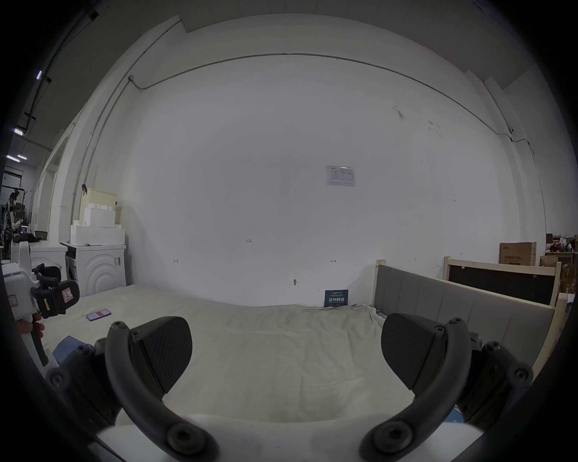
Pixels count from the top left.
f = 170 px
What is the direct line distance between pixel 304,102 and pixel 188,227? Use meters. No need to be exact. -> 1.48 meters
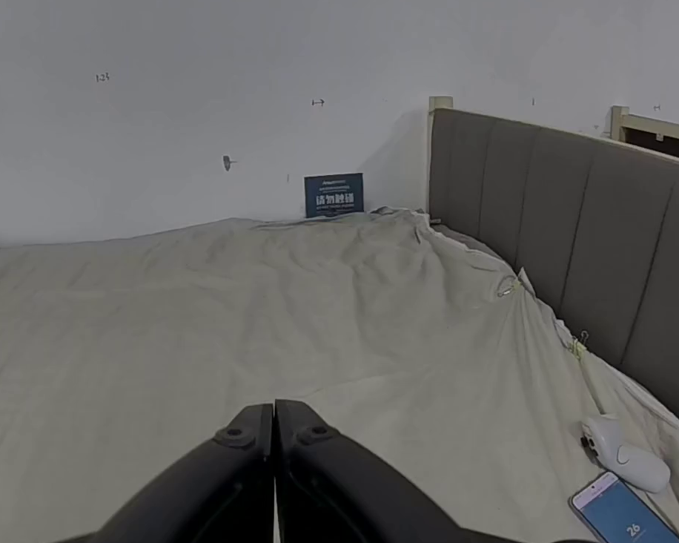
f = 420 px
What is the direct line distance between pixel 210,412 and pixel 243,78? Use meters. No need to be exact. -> 0.91 meters
